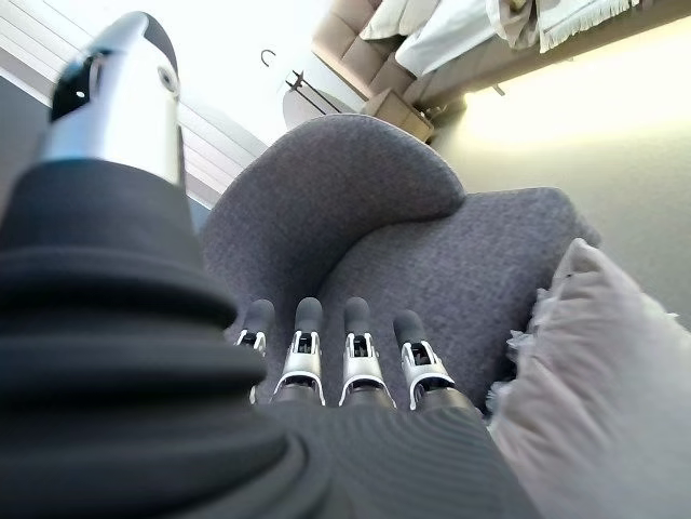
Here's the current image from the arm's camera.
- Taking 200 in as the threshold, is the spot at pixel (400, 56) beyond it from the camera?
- no
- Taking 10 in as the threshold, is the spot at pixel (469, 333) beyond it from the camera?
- yes
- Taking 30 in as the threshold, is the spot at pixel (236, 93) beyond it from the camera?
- yes
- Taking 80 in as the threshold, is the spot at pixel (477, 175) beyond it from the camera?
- no
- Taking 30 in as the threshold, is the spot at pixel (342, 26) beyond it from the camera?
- yes
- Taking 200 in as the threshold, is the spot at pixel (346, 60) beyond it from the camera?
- no
